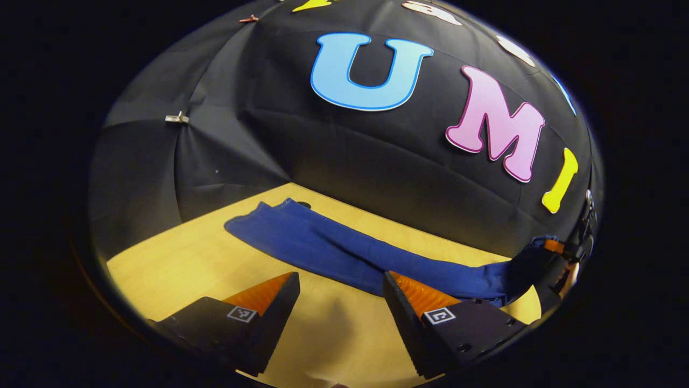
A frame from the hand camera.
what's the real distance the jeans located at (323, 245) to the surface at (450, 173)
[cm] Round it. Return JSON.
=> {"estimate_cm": 39}
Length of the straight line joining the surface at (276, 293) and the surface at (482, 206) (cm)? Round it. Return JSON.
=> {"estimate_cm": 57}
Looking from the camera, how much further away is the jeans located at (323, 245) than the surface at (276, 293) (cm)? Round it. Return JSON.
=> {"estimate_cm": 29}
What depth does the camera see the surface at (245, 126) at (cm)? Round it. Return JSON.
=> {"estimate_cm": 53}
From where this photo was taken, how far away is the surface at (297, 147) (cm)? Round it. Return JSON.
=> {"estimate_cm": 54}
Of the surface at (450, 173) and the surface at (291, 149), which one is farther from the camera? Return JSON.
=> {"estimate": "surface at (291, 149)"}
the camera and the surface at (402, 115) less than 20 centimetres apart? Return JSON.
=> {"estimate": false}
